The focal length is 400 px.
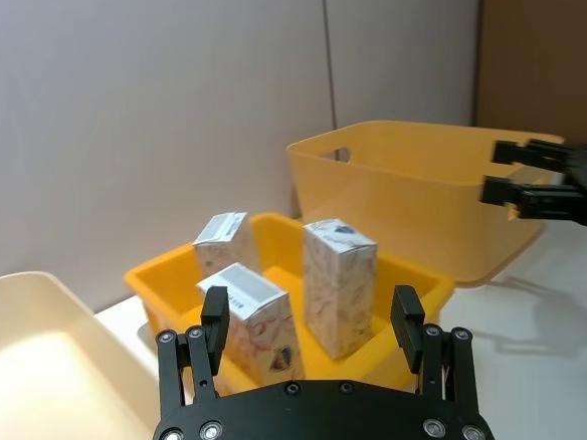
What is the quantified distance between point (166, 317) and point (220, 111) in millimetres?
279

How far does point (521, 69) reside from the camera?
0.80 meters

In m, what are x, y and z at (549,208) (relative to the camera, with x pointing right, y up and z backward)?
(0.167, 0.008, -0.255)

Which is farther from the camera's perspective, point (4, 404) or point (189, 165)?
point (189, 165)

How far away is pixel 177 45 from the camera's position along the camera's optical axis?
0.43 meters

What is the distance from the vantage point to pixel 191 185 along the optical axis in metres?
0.49

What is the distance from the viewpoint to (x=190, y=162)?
1.571 feet

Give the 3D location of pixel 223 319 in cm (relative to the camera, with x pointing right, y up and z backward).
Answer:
(-3.1, -4.4, -17.3)

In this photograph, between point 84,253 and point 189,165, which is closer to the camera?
point 84,253

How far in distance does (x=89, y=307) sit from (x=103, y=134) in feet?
0.63

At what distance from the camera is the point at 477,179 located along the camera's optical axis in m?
0.55

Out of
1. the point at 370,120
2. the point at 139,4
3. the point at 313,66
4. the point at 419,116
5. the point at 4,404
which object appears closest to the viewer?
the point at 4,404

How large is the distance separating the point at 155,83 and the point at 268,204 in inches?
8.92

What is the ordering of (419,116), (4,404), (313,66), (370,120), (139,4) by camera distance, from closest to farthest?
(4,404) < (139,4) < (313,66) < (370,120) < (419,116)

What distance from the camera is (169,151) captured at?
458 millimetres

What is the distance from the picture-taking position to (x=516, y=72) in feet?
2.64

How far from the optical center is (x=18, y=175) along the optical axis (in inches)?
14.38

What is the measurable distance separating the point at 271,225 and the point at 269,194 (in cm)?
12.7

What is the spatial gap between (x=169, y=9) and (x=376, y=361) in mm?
402

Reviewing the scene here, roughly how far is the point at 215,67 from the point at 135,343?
1.055 ft

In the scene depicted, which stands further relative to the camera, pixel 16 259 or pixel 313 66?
pixel 313 66

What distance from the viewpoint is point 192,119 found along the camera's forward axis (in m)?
0.47

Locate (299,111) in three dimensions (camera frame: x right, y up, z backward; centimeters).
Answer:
(0.8, 15.8, -57.6)
